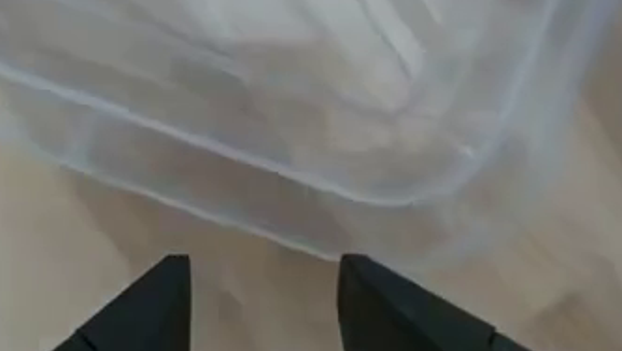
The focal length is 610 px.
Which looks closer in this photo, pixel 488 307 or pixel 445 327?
pixel 445 327

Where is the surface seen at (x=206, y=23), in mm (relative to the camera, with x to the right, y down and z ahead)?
(-24, -34, 136)

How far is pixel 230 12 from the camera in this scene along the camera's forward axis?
0.136 meters

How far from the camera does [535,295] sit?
0.490 ft

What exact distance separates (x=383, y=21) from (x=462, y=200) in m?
0.044

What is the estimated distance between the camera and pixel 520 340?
0.474 ft

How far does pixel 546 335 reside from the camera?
0.151 meters

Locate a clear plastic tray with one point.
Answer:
[368, 180]

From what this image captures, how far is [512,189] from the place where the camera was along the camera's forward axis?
14.6cm

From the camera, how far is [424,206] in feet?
0.476

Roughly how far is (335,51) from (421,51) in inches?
0.74

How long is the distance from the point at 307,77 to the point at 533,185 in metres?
0.057

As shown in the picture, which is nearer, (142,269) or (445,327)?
(445,327)

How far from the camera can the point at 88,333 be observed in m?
0.069

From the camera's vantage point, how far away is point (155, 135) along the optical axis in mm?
138

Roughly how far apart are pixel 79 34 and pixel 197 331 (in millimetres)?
75

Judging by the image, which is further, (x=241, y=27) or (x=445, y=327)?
(x=241, y=27)

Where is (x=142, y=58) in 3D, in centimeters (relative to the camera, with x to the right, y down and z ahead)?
(-3.8, -2.7, 13.6)
